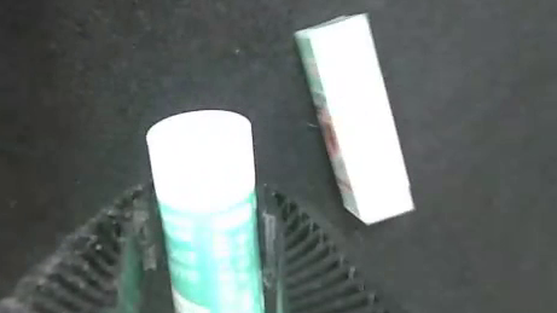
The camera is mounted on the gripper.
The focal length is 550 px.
| the white rectangular eraser longest dimension (cm) | 7.1 |
| the white rectangular eraser - width (cm) | 2.4 |
| nearer item, the cylindrical white-capped green glue stick vs the white rectangular eraser | cylindrical white-capped green glue stick |
| distance from camera to the black cloth (cm) | 17.0 |
